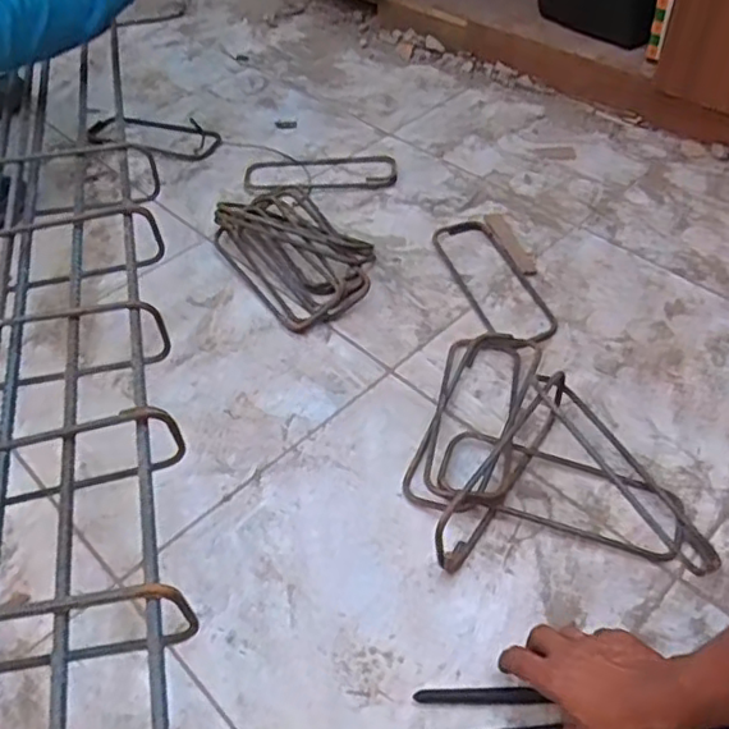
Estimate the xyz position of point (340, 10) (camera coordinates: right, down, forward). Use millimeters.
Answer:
(-49, -728, 1505)

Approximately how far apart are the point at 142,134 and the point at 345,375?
0.666 metres

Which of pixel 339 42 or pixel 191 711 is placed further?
pixel 339 42

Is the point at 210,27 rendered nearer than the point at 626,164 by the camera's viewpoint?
No

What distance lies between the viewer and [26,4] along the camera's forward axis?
2.921ft

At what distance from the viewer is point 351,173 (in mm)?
1189

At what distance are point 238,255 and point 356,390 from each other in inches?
11.93

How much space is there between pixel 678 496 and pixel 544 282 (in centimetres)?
35.5

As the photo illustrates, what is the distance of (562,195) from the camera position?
1132 millimetres

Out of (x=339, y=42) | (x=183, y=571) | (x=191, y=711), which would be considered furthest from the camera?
(x=339, y=42)

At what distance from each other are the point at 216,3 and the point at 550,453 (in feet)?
4.270

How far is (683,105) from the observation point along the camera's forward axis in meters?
1.159

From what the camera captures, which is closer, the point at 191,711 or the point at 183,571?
the point at 191,711

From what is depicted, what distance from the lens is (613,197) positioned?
3.679 ft

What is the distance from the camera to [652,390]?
0.875 metres

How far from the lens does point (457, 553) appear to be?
73.7 centimetres

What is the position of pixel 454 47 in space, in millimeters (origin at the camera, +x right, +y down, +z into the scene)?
(172, -604, 1395)

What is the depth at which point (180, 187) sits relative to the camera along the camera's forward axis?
1202 mm

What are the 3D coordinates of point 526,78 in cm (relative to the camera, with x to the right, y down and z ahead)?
(29.0, -51.3, 131.2)

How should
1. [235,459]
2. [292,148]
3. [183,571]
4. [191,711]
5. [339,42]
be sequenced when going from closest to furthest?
[191,711] → [183,571] → [235,459] → [292,148] → [339,42]

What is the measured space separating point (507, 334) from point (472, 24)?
756 mm

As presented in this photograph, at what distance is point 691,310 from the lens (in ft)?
3.160

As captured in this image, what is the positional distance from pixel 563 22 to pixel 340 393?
830 mm
